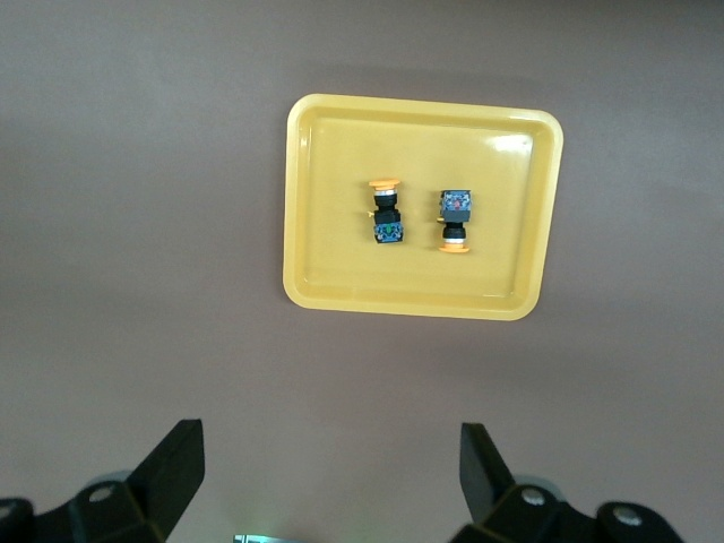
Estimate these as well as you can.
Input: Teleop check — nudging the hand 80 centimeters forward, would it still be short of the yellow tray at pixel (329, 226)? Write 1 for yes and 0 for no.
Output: 0
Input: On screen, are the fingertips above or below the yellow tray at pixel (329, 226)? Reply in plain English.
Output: In the photo, the fingertips are below the yellow tray at pixel (329, 226).
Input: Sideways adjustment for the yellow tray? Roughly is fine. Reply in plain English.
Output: The horizontal offset in the image from the tool tip to the yellow tray is 3 centimeters left.
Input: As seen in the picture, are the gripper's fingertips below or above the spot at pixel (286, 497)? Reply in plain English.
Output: The gripper's fingertips appear above the spot at pixel (286, 497) in the picture.
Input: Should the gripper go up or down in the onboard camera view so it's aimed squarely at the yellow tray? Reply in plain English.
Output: From the wrist cam's viewpoint, getting the tool on the yellow tray means going up.
